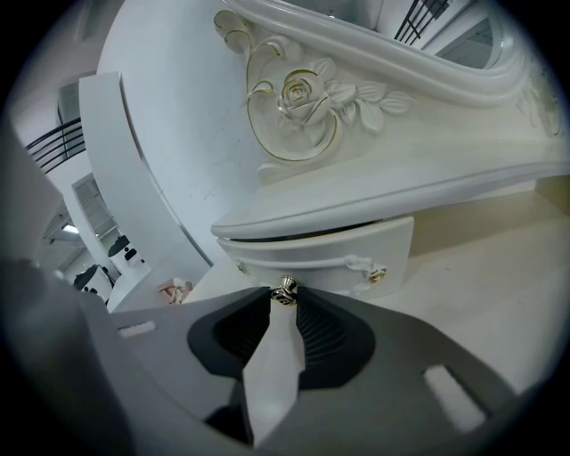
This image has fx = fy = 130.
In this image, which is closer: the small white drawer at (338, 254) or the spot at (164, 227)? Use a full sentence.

When the small white drawer at (338, 254) and the spot at (164, 227) are compared by distance to the camera, the closer is the small white drawer at (338, 254).

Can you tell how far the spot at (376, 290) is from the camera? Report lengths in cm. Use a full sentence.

The camera sees the spot at (376, 290) at a depth of 10.4 centimeters.

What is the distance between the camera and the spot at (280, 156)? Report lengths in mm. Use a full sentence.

The spot at (280, 156) appears at a camera distance of 189 millimeters.

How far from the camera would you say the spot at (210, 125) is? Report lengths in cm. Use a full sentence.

The estimated depth of the spot at (210, 125) from the camera is 25.6 centimeters.

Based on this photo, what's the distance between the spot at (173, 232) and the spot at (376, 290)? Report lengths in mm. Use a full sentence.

Going straight from the spot at (173, 232) to the spot at (376, 290) covers 815 millimeters.

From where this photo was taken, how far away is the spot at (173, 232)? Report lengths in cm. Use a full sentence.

Relative to the camera, the spot at (173, 232) sits at a depth of 57.7 centimeters.

